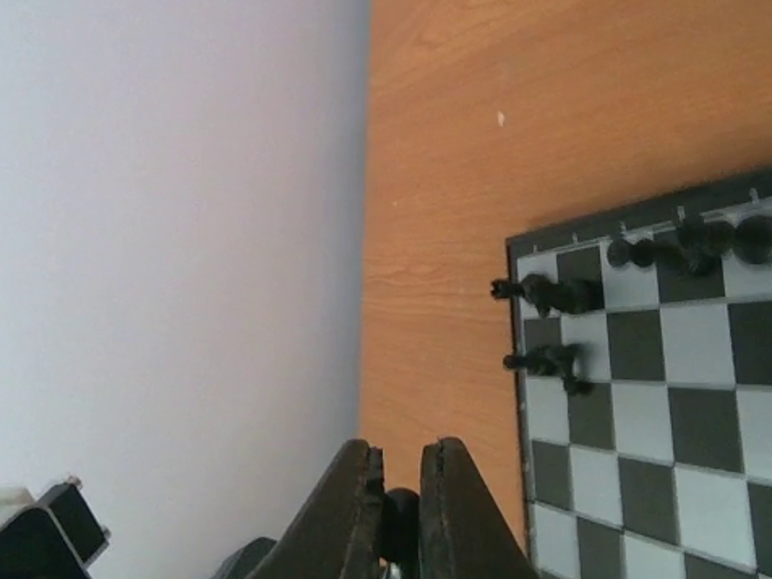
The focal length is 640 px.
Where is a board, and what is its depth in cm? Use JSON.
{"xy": [725, 493], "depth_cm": 23.0}
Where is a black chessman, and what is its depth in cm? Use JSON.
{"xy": [578, 295], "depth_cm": 29.6}
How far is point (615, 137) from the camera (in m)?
0.308
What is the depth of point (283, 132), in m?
0.626
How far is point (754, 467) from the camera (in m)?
0.220
